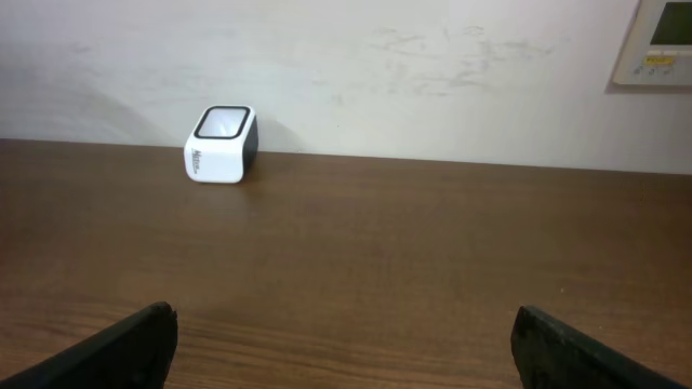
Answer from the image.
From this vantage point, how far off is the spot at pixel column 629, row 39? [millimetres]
490 mm
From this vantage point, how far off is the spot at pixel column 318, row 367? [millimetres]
269 mm
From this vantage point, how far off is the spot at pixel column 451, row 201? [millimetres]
494 mm
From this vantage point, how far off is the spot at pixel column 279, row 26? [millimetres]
549 mm
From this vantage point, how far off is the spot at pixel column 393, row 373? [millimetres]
264 mm
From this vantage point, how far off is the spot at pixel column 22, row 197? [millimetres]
501 mm
